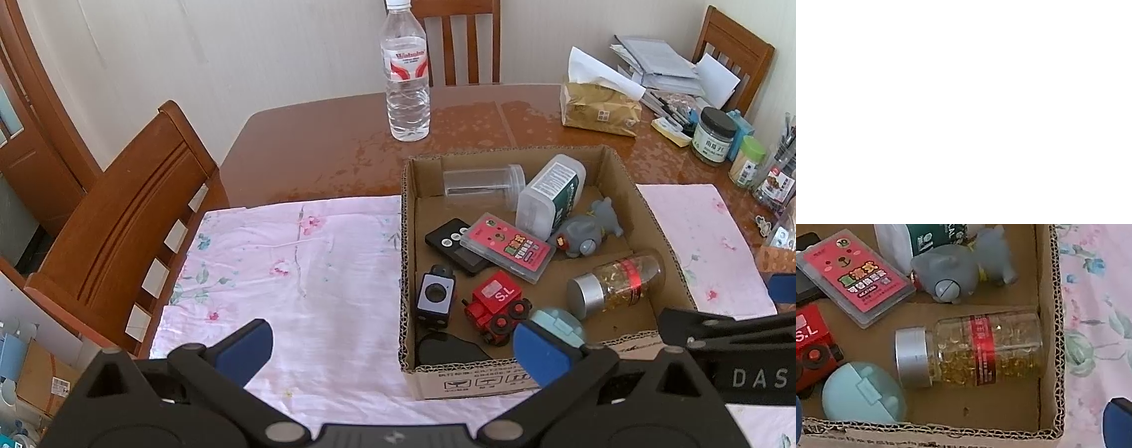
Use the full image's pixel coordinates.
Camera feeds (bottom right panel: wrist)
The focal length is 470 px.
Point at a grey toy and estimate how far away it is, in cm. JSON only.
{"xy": [964, 268], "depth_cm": 32.4}
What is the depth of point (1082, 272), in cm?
39.3
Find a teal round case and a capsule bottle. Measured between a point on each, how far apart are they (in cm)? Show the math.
Teal round case: pixel (862, 392), depth ≈ 29.0 cm
Capsule bottle: pixel (975, 349), depth ≈ 28.2 cm
Offset in the image plane ≈ 7.7 cm
Depth offset = 29.0 − 28.2 = 0.8 cm
Straight-line distance = √(offset in the image plane² + depth offset²) = √(7.7² + 0.8²) = 7.7 cm
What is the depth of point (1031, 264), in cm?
38.3
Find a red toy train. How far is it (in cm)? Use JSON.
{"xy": [796, 339], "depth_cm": 30.4}
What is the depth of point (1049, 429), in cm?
23.4
